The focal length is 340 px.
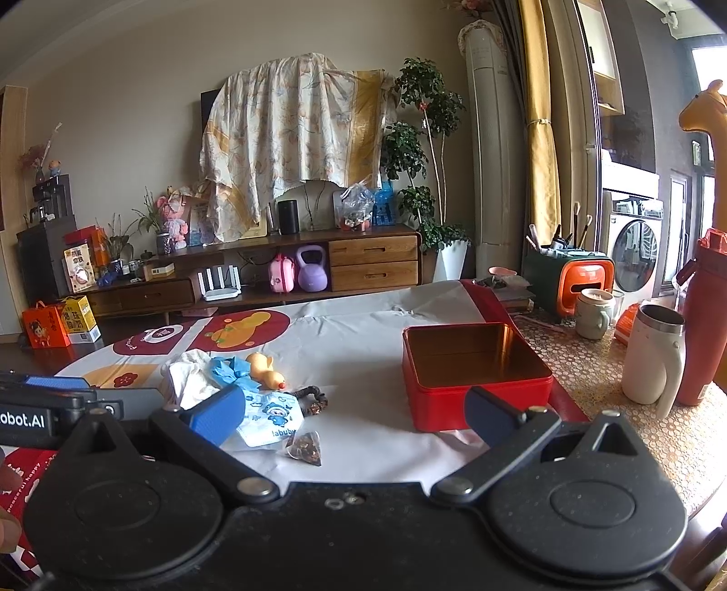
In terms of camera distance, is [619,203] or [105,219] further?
[105,219]

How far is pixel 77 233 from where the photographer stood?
177.1 cm

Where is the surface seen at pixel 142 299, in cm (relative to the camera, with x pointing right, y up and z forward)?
(-133.5, 6.1, 181.1)

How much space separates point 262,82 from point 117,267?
155.6 cm

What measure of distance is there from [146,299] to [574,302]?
213.5 centimetres

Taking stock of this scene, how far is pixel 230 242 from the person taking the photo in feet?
6.29

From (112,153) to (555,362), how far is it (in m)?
2.68

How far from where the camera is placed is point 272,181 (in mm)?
1802

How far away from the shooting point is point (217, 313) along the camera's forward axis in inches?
81.04

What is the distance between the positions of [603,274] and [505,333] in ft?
1.07

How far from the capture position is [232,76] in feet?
5.29

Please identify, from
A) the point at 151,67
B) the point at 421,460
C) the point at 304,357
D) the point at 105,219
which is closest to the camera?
the point at 421,460

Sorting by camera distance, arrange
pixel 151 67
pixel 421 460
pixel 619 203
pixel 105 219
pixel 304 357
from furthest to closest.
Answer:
pixel 105 219 > pixel 151 67 > pixel 619 203 > pixel 304 357 > pixel 421 460

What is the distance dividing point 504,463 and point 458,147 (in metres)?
2.06

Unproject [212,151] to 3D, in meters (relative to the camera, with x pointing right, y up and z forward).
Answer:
(-0.832, 0.910, 1.677)

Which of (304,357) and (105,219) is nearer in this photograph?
(304,357)

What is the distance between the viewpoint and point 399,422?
1.329ft

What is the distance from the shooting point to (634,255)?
157.2 centimetres

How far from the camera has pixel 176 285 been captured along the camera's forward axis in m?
1.79

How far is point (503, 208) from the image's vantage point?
5.553ft

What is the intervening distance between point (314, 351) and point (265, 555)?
56.0cm

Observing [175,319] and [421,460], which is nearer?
[421,460]

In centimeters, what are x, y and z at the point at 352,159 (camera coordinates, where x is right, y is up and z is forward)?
(-2.8, 87.7, 186.0)
